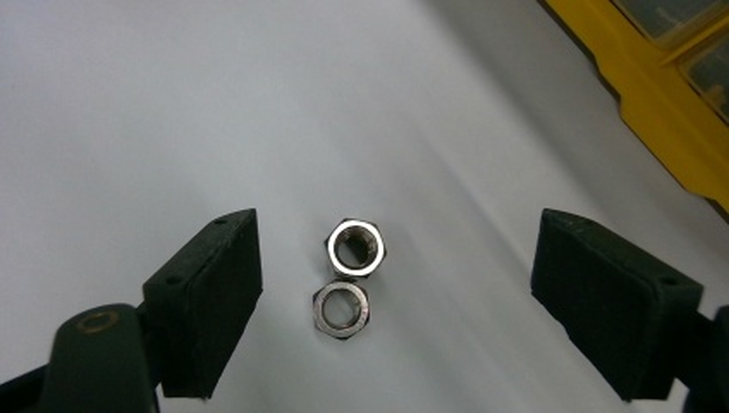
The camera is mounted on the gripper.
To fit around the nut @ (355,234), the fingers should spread 0.022m.
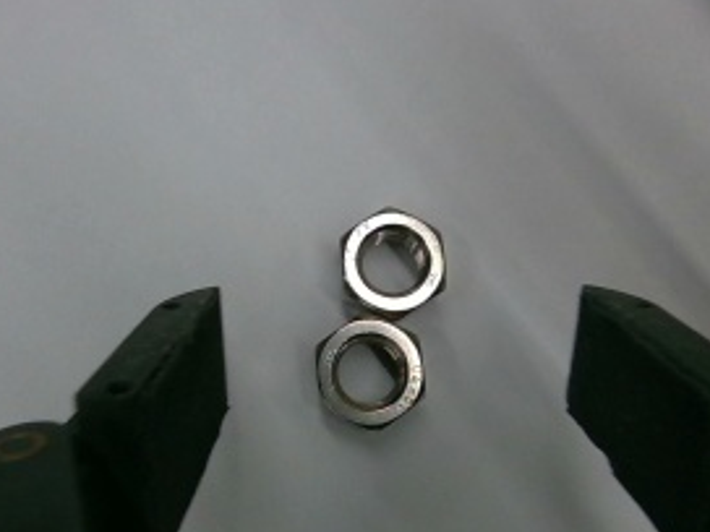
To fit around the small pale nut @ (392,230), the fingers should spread 0.022m.
